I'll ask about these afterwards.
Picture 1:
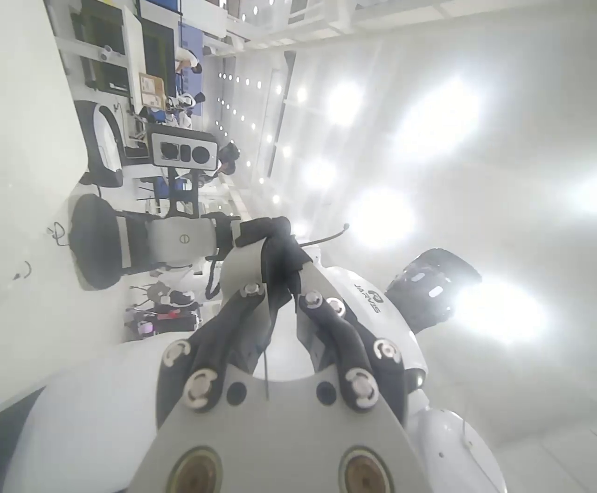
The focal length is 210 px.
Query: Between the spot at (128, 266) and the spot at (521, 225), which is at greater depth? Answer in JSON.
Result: {"estimate": "spot at (521, 225)"}
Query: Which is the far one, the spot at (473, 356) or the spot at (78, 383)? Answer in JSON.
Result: {"estimate": "spot at (473, 356)"}
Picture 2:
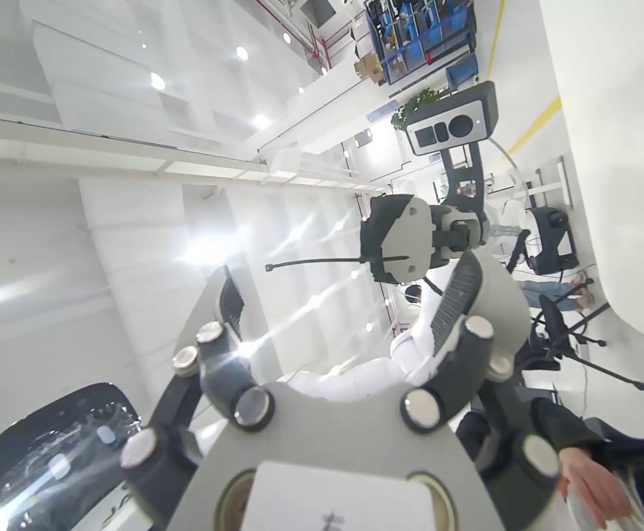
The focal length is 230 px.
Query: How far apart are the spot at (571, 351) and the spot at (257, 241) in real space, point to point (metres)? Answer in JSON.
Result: {"estimate_m": 5.38}
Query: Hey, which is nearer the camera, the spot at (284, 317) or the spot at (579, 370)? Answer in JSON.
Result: {"estimate": "spot at (579, 370)"}
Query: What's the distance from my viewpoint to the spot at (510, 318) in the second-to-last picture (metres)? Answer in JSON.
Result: {"estimate_m": 2.51}
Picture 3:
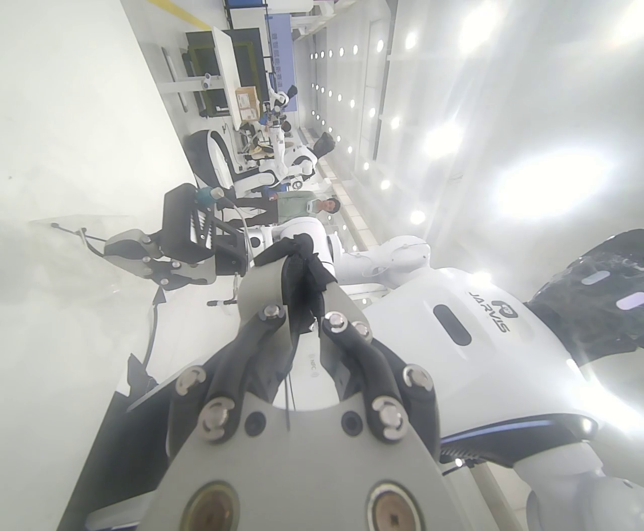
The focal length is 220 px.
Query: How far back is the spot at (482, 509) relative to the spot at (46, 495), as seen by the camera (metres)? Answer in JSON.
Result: {"estimate_m": 2.73}
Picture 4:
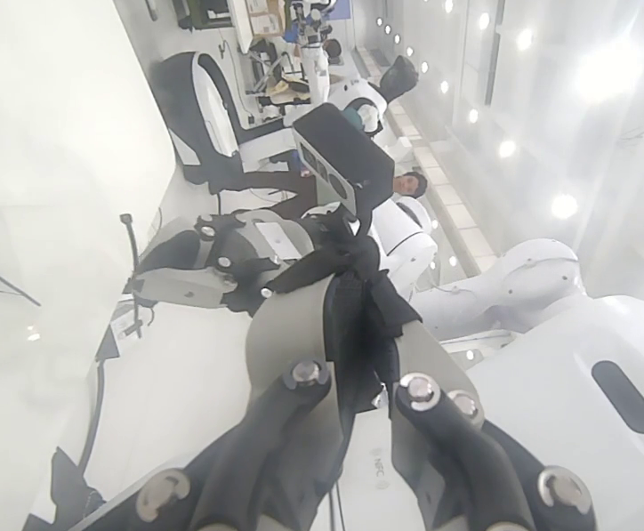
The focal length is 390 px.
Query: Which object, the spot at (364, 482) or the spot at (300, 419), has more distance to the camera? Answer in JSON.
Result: {"estimate": "spot at (364, 482)"}
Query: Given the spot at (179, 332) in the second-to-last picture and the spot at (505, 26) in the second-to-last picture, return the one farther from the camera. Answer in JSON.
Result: {"estimate": "spot at (505, 26) in the second-to-last picture"}
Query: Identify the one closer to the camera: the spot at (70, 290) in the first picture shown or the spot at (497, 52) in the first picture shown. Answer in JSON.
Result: {"estimate": "spot at (70, 290) in the first picture shown"}
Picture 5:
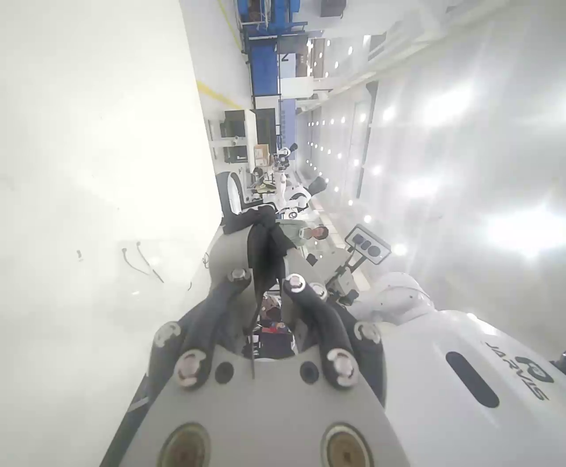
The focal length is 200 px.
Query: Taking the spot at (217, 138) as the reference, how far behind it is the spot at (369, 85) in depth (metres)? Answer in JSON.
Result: {"estimate_m": 2.36}
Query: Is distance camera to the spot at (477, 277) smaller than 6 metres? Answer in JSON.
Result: {"estimate": true}
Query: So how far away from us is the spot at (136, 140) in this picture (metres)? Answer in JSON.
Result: {"estimate_m": 0.31}
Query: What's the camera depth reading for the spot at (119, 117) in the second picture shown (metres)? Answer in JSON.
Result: {"estimate_m": 3.40}
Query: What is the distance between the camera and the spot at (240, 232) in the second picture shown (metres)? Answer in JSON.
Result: {"estimate_m": 5.18}
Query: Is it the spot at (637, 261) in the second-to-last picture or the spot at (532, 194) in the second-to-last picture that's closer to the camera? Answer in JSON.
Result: {"estimate": "spot at (637, 261) in the second-to-last picture"}
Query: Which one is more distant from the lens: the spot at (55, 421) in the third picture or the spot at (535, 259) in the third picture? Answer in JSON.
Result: {"estimate": "spot at (535, 259) in the third picture"}
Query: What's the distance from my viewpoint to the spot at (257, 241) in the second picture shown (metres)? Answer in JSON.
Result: {"estimate_m": 5.40}
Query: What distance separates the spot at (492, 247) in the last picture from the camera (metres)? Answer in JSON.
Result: {"estimate_m": 3.06}
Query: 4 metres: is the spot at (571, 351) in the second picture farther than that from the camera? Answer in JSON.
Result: {"estimate": false}
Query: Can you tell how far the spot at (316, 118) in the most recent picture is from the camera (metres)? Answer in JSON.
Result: {"estimate_m": 6.22}
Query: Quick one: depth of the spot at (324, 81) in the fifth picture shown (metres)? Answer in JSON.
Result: {"estimate_m": 5.66}
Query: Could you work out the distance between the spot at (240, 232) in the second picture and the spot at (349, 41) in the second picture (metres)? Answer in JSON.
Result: {"estimate_m": 5.45}
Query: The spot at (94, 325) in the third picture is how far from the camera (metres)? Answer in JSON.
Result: {"estimate_m": 0.28}
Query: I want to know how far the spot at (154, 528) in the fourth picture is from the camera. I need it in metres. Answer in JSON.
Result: {"estimate_m": 0.07}
